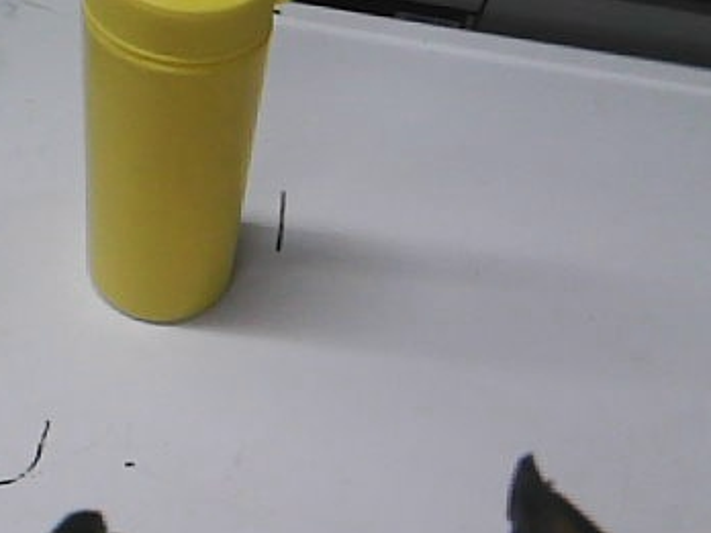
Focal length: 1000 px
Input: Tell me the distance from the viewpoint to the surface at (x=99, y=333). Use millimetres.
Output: Estimated at 415 mm.
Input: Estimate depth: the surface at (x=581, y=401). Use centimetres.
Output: Roughly 44.4 cm from the viewpoint.
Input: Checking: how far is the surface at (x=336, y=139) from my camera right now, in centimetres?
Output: I'd estimate 51.8 cm.
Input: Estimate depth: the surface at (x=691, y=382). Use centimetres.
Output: 46.2 cm, roughly.
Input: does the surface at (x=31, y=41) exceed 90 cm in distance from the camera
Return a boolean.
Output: false
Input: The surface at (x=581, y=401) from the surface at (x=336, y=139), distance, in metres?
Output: Roughly 0.180 m.
